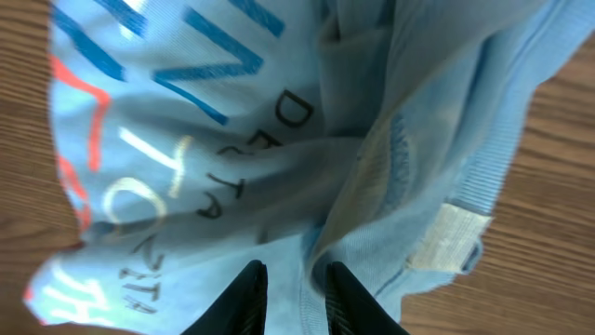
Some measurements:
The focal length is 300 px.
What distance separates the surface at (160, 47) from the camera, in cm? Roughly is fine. approx. 14cm
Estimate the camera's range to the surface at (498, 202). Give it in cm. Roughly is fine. approx. 15cm
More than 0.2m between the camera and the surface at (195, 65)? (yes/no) no
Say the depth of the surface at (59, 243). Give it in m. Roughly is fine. approx. 0.22m
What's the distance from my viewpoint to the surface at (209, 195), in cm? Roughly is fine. approx. 16cm
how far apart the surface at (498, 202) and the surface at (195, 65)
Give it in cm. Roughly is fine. approx. 16cm
